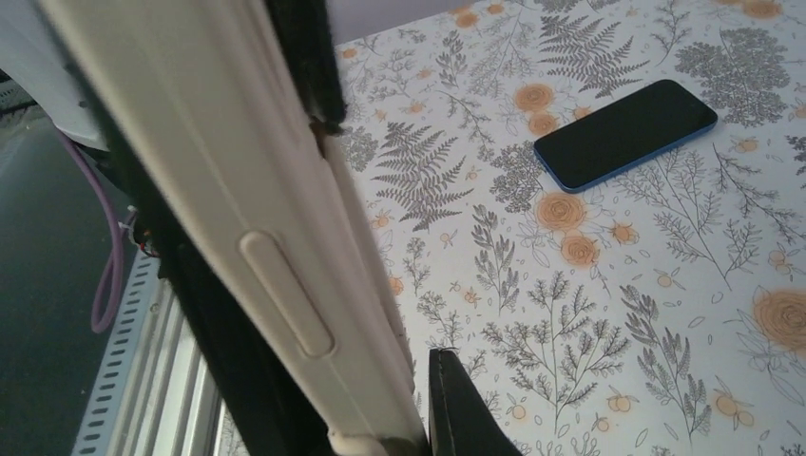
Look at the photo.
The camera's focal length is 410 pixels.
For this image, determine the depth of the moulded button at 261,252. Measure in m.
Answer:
0.041 m
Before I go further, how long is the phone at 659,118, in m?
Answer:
0.150 m
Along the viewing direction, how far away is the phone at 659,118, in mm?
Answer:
370 mm
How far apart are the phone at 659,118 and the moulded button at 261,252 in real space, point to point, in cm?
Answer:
42.4 cm
